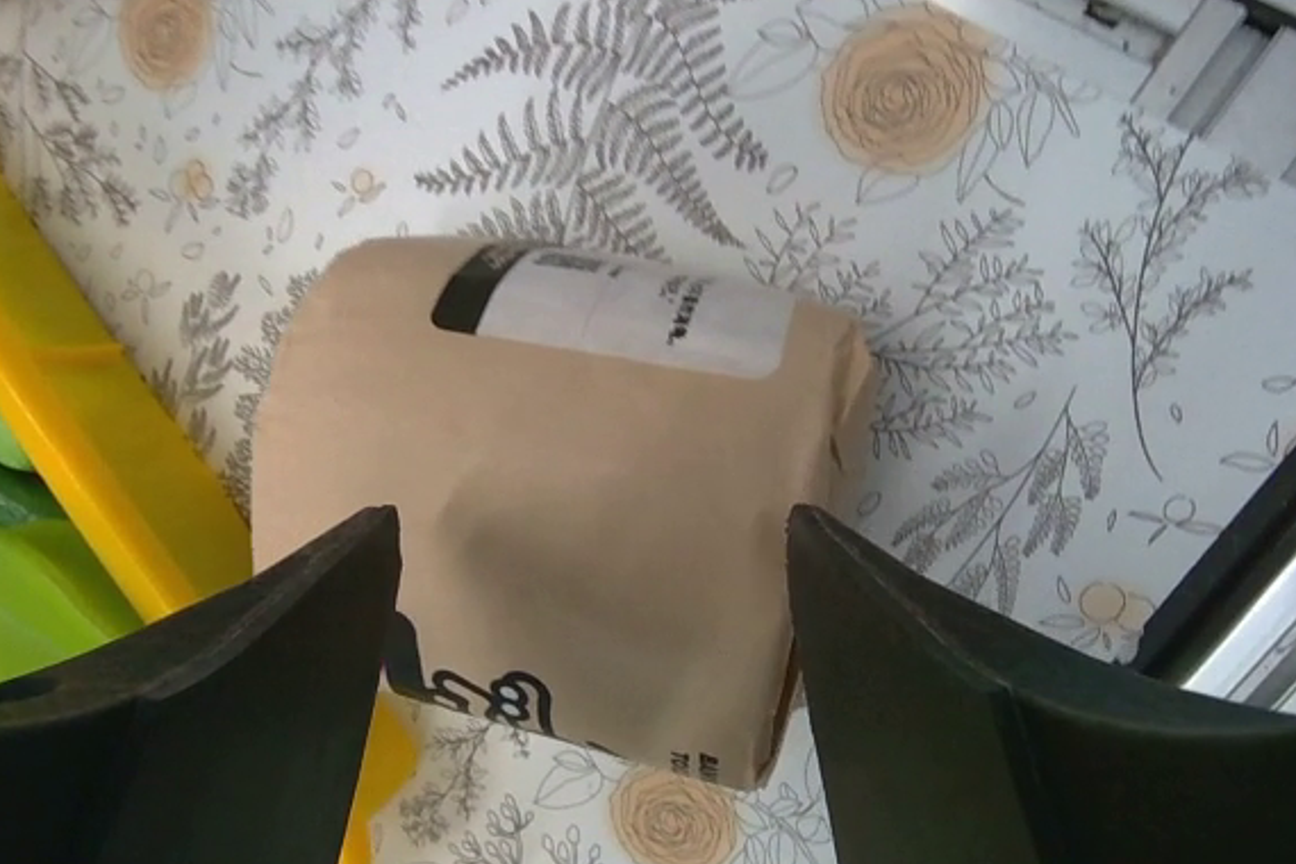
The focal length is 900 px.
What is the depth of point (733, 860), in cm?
26.2
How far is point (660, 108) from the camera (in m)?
0.246
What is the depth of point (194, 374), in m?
0.307
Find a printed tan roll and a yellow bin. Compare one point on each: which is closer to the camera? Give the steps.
Printed tan roll: pixel (594, 435), depth ≈ 16.0 cm
Yellow bin: pixel (126, 471), depth ≈ 26.8 cm
Depths: 16.0 < 26.8
Answer: printed tan roll
